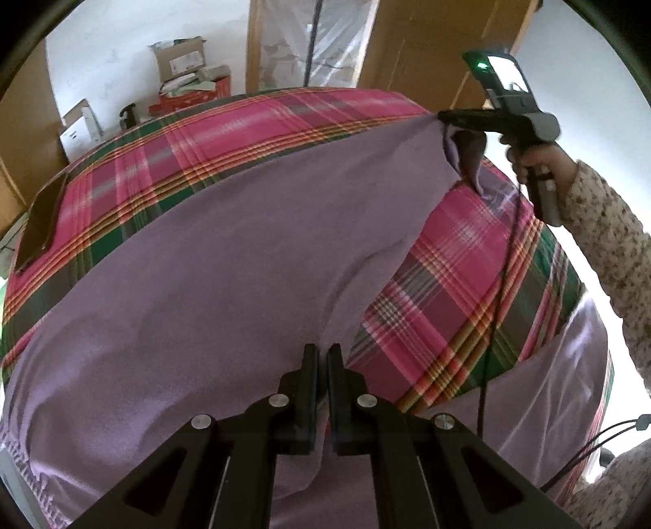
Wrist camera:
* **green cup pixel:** green cup not visible
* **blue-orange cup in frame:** no
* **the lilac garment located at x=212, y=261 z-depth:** 15.7 cm
